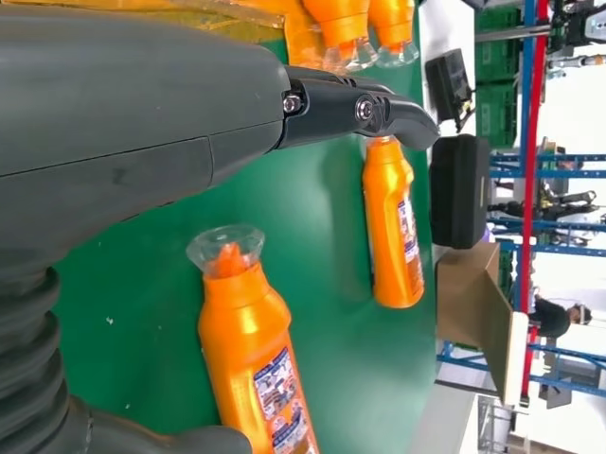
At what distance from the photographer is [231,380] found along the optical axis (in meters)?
0.35

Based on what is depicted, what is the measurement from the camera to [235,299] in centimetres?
33.8

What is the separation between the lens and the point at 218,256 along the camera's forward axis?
33.5 centimetres

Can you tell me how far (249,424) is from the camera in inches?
14.18
